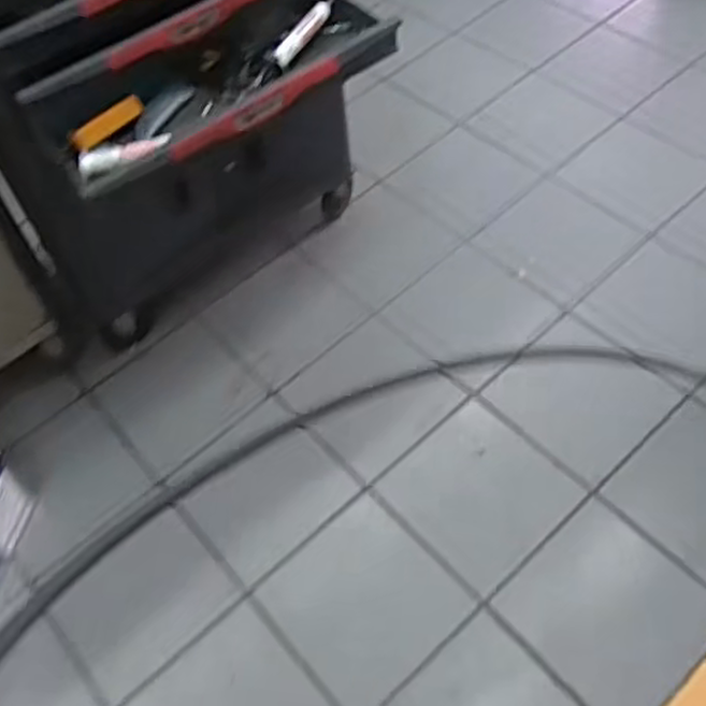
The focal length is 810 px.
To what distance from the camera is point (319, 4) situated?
1399 millimetres

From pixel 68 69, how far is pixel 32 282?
0.571 meters

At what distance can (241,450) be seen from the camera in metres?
1.663

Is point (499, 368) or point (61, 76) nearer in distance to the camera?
point (61, 76)

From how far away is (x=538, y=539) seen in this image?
1578 millimetres

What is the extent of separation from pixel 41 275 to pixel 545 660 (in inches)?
47.92

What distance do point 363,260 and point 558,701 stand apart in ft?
3.382

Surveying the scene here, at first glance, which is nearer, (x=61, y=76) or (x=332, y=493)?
(x=61, y=76)

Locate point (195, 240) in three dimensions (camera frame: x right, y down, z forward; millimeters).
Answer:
(-357, -255, 1794)

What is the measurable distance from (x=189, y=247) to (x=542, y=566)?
3.220ft

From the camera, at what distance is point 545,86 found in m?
2.339

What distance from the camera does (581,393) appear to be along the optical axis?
1758mm

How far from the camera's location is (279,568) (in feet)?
5.248

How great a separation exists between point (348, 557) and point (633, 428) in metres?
0.631

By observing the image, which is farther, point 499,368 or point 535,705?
point 499,368

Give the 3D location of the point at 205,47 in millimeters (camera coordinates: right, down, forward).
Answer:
(-262, -543, 1390)

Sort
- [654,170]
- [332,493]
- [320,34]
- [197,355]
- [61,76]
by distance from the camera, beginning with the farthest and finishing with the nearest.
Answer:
[654,170], [197,355], [332,493], [320,34], [61,76]

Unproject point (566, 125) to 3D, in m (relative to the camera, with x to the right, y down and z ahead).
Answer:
(0.596, -0.640, 2.263)

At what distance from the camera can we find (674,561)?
1.562 meters

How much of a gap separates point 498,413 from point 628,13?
1639mm

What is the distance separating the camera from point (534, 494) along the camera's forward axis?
1631 millimetres

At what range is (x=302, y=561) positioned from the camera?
5.204 ft

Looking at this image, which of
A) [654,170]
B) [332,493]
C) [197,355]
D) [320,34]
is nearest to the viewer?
[320,34]
